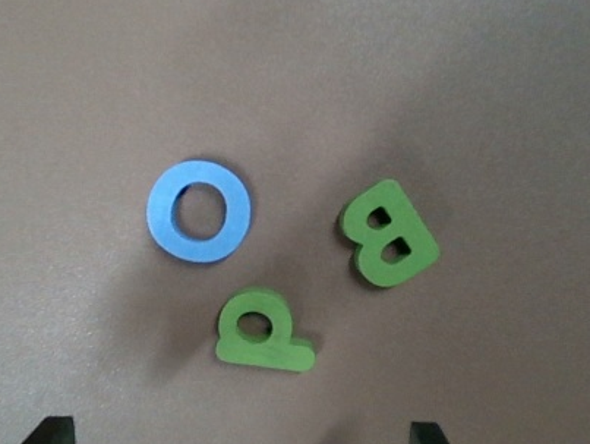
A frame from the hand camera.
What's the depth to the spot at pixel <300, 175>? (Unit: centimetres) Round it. Around 19 cm.
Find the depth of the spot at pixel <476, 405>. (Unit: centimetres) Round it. Around 20 cm.
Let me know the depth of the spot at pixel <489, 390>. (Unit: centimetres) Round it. Around 20 cm.
